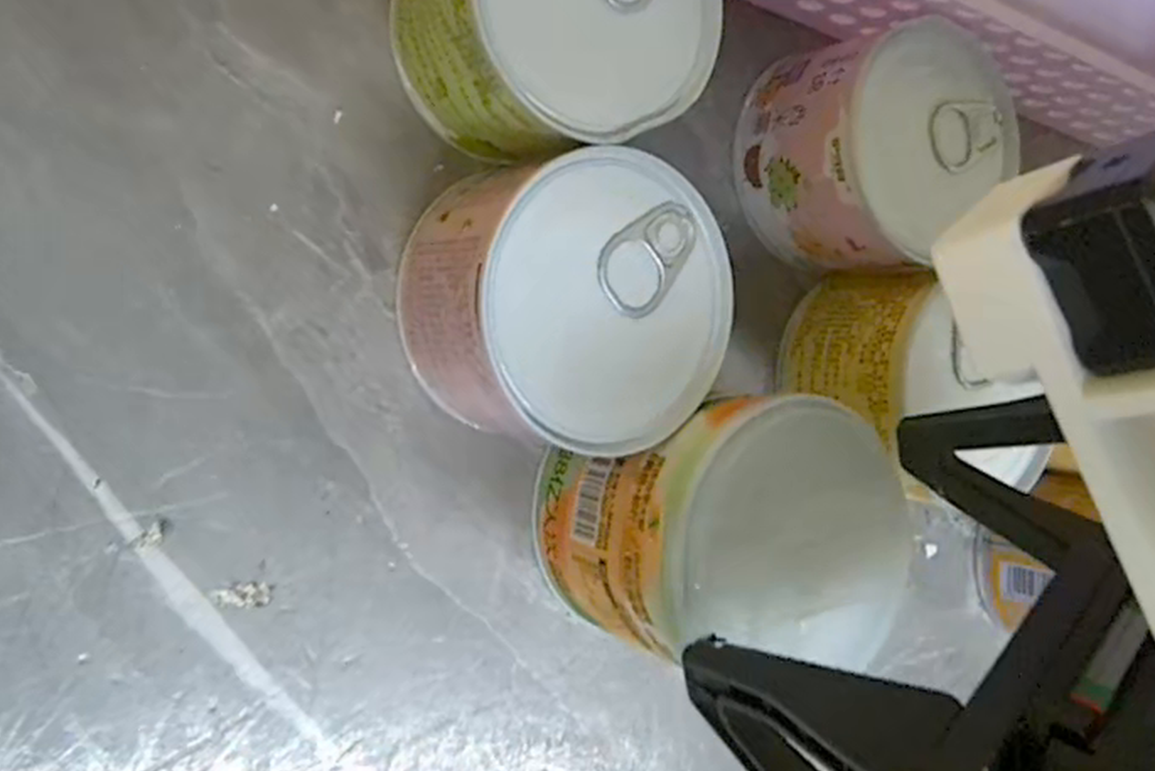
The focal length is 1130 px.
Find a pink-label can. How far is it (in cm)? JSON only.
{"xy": [584, 302], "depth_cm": 29.1}
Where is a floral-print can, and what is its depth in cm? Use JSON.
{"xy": [879, 144], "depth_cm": 35.0}
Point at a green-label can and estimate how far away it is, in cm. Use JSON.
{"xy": [558, 0], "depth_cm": 29.2}
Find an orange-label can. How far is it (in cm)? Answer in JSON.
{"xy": [727, 525], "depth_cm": 28.4}
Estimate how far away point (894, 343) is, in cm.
35.4
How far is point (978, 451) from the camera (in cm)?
33.0
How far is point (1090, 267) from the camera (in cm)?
19.0
